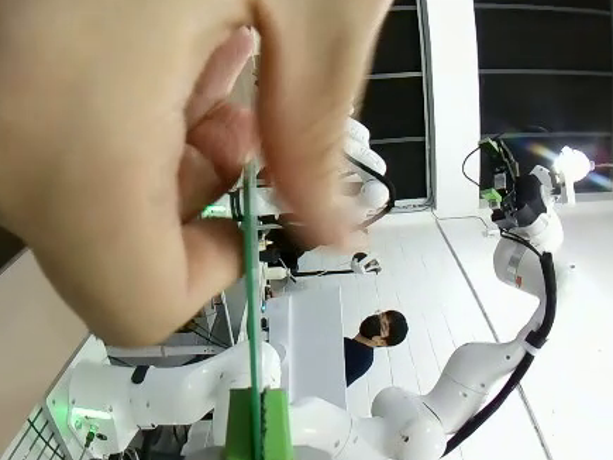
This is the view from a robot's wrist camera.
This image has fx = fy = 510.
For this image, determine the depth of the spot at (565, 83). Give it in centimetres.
Approximately 584cm.
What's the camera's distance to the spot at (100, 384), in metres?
Approximately 0.86m.
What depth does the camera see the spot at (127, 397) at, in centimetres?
Estimated at 84cm.
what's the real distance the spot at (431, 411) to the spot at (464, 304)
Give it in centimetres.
Somewhere around 403cm.
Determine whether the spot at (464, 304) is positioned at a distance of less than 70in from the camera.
No.
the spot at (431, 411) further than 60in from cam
No.
